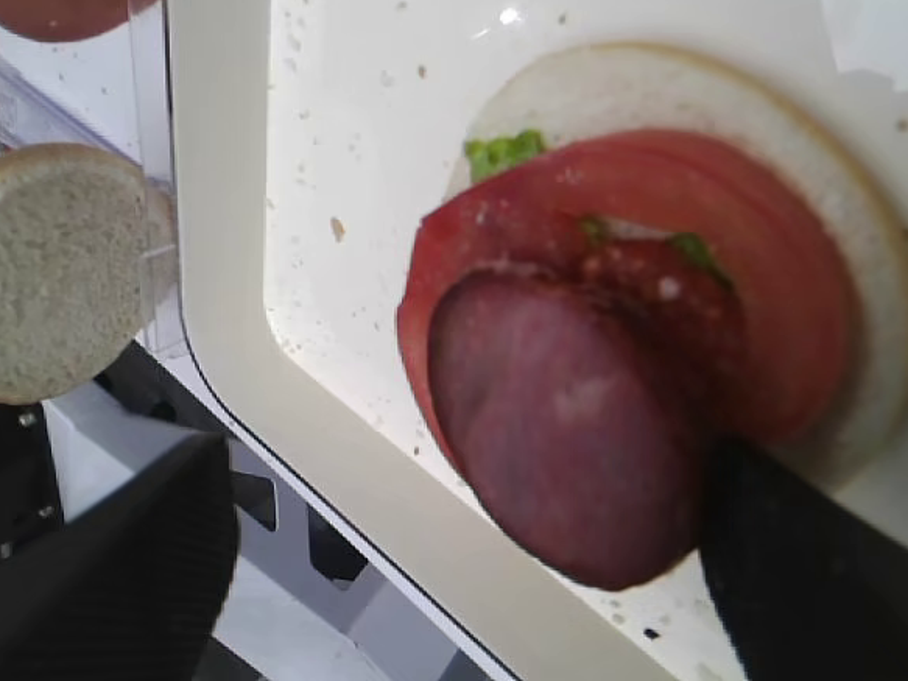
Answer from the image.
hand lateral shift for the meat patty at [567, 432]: Right 1.5 cm
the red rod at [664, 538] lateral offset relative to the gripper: Not visible
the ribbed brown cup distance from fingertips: Can't see any ribbed brown cup
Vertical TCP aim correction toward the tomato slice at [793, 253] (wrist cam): Up
